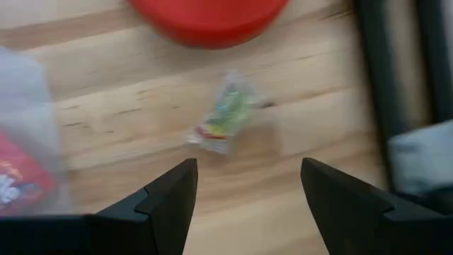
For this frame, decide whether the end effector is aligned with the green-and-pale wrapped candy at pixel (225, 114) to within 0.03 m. yes
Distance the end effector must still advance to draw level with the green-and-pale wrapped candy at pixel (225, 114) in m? around 0.09 m
